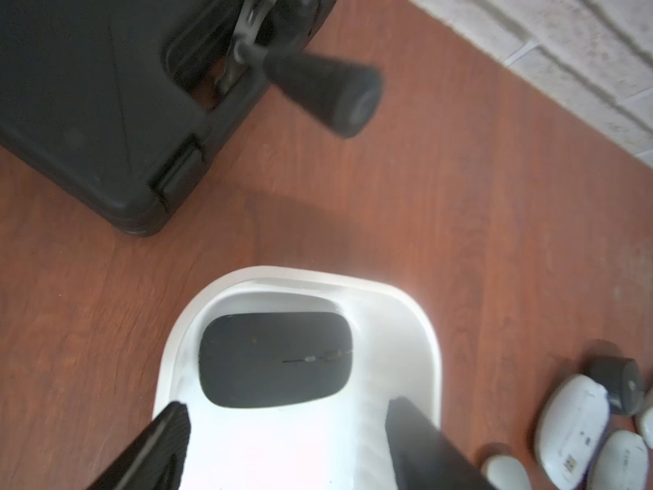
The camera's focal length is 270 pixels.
In the wrist camera image, the vertical offset of the black case at x=72, y=77 from the gripper's pointing line is 9.8 centimetres up.
To center on the black case at x=72, y=77, the arm must translate left.
Relative to the camera, the black case at x=72, y=77 sits at a depth of 11.9 centimetres.
